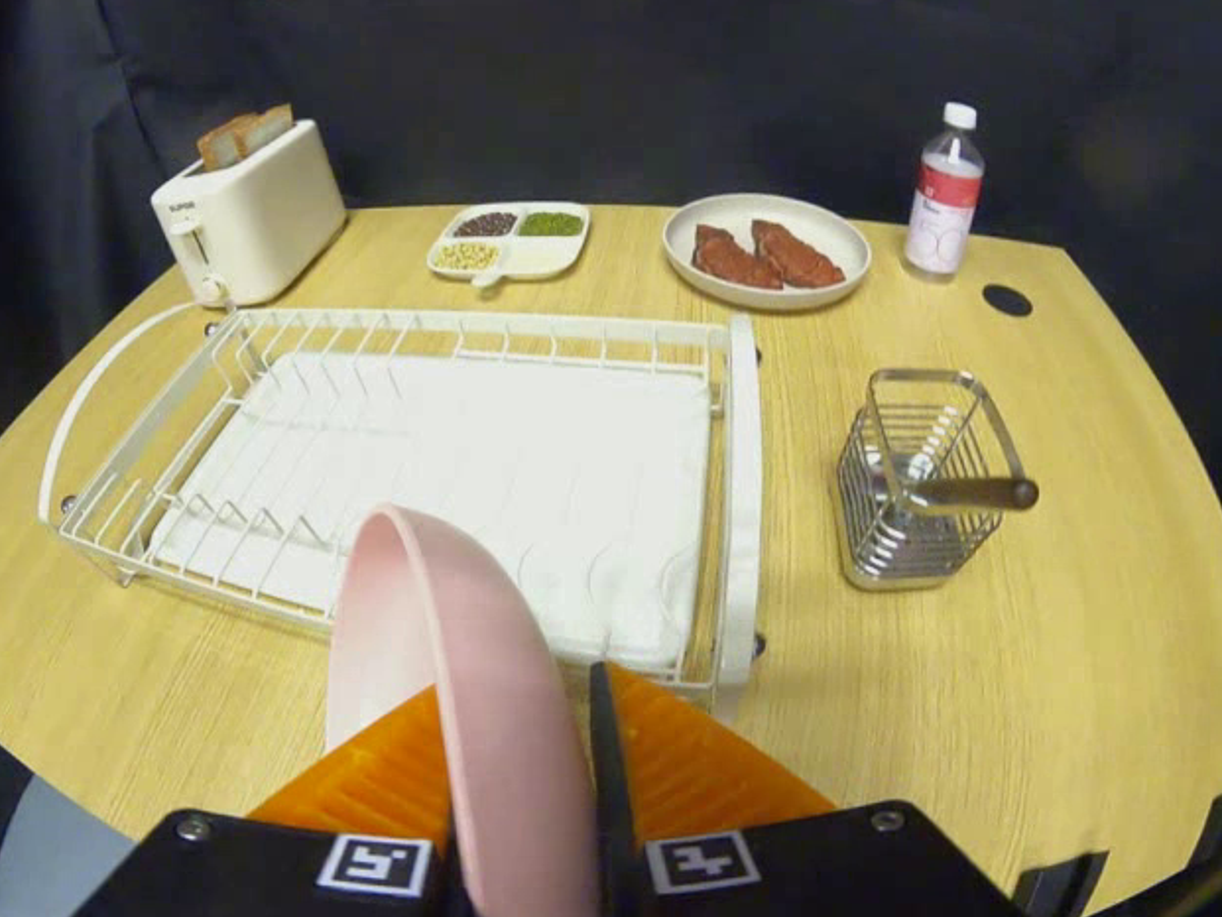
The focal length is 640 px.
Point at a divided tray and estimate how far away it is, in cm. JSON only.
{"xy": [510, 241], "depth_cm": 63.6}
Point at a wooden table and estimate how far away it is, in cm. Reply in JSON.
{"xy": [1030, 660], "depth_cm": 24.8}
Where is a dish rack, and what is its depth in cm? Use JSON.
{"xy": [420, 463], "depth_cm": 42.1}
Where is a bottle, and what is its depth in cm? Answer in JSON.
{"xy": [945, 191], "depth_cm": 45.2}
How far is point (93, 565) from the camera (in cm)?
37.1
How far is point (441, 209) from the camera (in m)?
0.745
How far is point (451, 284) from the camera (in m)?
0.603
